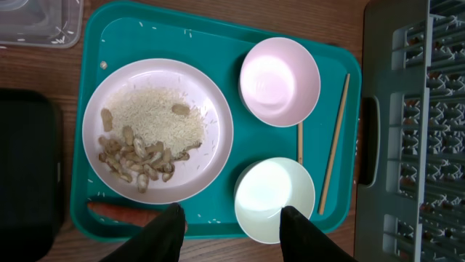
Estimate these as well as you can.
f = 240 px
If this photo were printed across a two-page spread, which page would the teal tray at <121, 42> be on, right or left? Left
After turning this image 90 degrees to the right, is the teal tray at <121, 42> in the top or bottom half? Top
